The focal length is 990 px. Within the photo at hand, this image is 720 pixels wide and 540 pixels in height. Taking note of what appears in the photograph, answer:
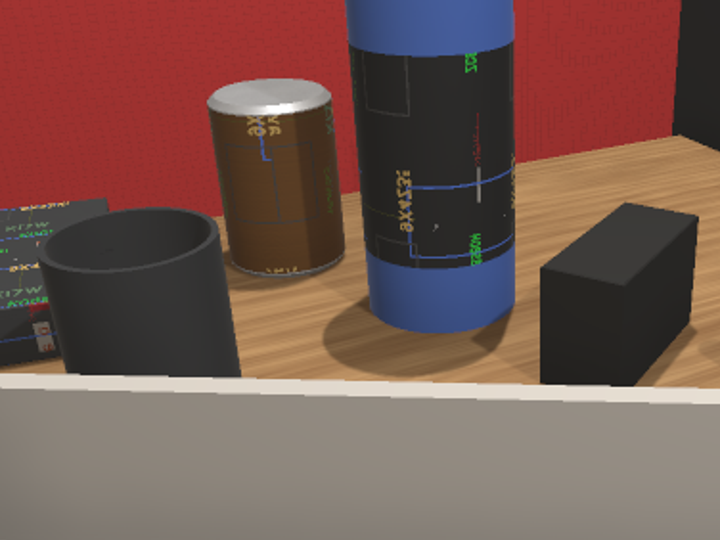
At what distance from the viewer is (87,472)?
0.40m

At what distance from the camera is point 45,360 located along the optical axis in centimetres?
57.0

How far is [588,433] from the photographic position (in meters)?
0.35

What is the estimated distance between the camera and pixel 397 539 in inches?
15.28

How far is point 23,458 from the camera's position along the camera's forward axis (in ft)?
1.32

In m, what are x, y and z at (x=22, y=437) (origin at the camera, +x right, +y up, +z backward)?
(-0.125, -0.064, -0.399)

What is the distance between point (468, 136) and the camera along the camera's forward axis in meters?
0.52

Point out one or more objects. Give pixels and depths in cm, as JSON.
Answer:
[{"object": "can", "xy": [278, 175], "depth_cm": 61.6}, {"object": "box", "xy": [617, 297], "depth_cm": 45.6}]

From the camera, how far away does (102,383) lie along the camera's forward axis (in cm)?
38.8

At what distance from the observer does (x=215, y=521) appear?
15.76 inches
